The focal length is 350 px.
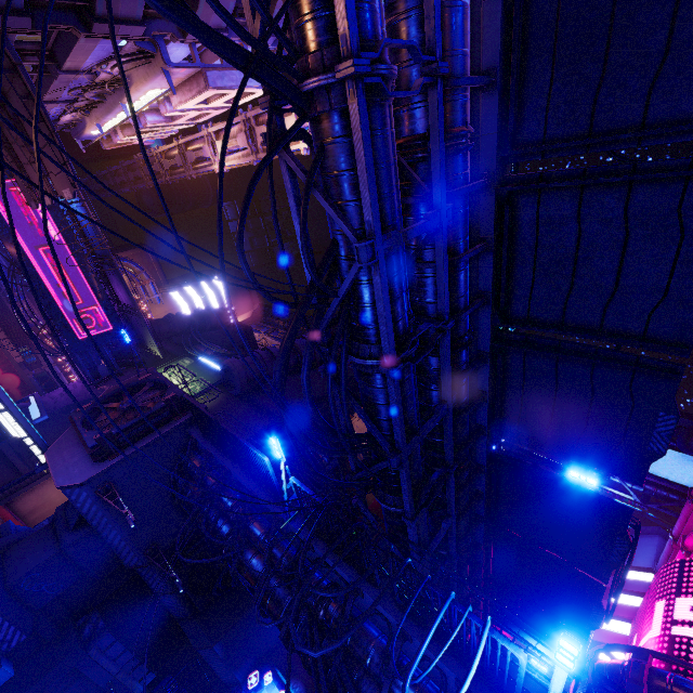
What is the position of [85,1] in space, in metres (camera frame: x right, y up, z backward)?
(-7.33, 9.67, -9.72)

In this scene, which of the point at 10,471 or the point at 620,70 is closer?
the point at 620,70

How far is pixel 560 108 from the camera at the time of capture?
23.9 ft

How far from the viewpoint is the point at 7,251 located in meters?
26.7

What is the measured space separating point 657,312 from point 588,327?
1.40m

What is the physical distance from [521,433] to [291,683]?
977 inches

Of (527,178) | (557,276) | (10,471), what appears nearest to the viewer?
(527,178)

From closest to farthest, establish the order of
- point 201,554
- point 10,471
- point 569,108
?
point 569,108 < point 201,554 < point 10,471

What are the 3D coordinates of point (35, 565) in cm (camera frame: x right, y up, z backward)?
(-1272, -896, -1416)

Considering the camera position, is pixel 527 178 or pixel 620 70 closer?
pixel 620 70

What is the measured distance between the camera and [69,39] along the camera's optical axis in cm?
1171

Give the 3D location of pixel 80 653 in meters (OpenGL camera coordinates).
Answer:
(-11.78, -13.60, -15.35)

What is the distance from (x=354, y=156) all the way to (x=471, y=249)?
427 centimetres

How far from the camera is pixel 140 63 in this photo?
510 inches

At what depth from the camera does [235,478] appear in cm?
1402

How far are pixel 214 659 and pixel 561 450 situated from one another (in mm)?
24319

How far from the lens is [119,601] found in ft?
60.4

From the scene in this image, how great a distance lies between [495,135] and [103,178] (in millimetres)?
52527

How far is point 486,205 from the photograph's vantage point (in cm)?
867

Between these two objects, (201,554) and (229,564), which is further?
(201,554)

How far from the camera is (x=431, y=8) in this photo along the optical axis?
5.64 meters

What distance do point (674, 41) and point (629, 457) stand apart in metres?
9.42

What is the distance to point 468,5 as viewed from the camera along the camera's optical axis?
6.60 meters
